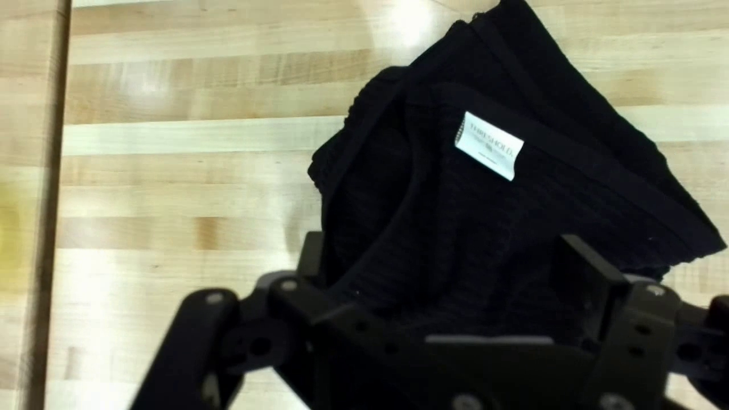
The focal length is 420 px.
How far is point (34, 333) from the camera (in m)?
0.337
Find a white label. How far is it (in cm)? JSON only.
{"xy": [484, 141], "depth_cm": 25.3}
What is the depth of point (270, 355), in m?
0.116
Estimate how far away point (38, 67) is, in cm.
35.2
